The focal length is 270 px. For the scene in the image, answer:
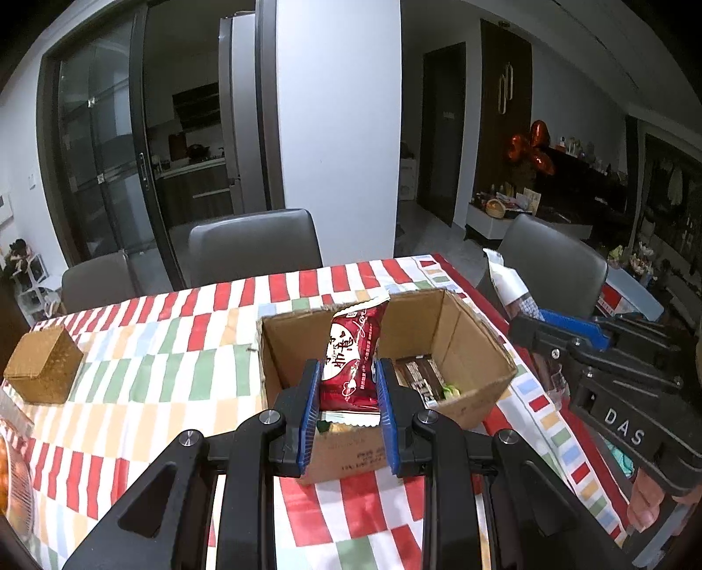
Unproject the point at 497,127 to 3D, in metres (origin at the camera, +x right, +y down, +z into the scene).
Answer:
(1.347, -1.542, 1.792)

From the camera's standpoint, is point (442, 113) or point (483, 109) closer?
point (483, 109)

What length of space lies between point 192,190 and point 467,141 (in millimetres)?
3078

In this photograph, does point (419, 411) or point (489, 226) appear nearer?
point (419, 411)

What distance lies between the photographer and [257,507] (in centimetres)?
4.5

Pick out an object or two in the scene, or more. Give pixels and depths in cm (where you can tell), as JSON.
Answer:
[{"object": "open cardboard box", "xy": [464, 333], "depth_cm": 29.9}, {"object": "table", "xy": [175, 351], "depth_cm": 42.4}, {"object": "red snack packet", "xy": [351, 351], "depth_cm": 11.5}, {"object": "small woven box", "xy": [44, 363]}]

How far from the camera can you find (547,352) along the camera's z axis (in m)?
0.104

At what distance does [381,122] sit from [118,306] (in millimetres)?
1300

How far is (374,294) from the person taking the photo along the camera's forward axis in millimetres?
560

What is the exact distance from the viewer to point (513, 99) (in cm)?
159.7

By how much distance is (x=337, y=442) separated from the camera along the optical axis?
18.4 cm

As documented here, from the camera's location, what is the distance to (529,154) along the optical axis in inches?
71.40

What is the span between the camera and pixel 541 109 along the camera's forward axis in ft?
5.501

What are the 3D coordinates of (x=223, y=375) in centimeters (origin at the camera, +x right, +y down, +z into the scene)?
(-19.9, 12.5, 38.8)

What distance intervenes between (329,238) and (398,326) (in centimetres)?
115.8

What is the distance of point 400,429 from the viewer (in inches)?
2.95

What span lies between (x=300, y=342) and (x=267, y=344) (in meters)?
0.040

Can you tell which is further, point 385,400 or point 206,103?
point 206,103
